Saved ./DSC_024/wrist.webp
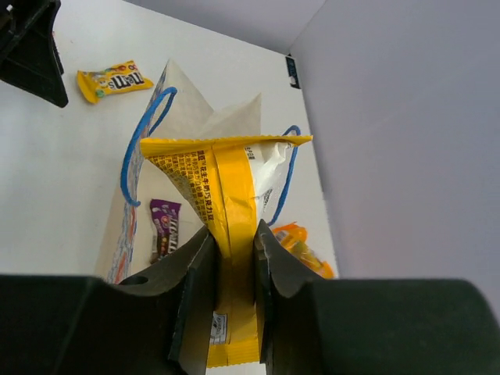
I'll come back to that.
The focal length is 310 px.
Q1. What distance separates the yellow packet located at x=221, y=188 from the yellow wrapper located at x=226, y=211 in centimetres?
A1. 0.9

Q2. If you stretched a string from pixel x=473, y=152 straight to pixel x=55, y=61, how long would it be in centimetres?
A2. 58.7

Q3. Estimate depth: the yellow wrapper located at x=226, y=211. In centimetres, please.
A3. 11.9

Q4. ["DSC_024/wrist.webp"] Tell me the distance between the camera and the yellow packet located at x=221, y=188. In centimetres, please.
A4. 11.9

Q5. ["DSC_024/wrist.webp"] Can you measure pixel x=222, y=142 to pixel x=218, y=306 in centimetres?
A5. 6.7

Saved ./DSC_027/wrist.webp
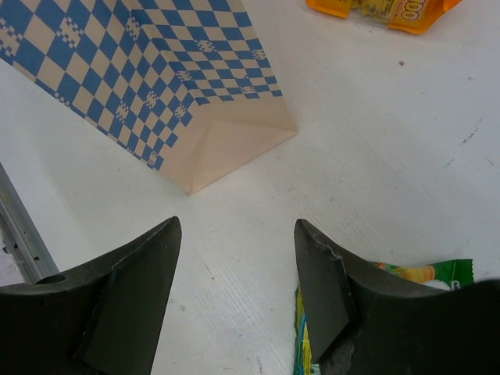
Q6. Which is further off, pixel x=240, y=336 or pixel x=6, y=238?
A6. pixel x=6, y=238

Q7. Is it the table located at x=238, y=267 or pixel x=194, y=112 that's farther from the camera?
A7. table located at x=238, y=267

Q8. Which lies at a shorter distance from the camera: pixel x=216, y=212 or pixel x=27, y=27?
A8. pixel x=27, y=27

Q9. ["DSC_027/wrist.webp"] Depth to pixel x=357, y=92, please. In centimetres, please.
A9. 35.7

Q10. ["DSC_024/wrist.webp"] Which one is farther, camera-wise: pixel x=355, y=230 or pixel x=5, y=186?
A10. pixel x=355, y=230

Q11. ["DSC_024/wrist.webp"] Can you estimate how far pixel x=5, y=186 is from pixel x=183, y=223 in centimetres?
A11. 27.2

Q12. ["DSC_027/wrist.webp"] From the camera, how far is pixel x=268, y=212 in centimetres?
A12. 34.8

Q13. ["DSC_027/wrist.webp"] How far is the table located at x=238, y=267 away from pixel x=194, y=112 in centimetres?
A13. 17.2

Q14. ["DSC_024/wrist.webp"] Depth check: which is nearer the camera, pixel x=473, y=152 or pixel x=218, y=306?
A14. pixel x=218, y=306

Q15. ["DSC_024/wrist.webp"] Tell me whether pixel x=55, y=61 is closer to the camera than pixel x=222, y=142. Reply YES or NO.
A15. NO

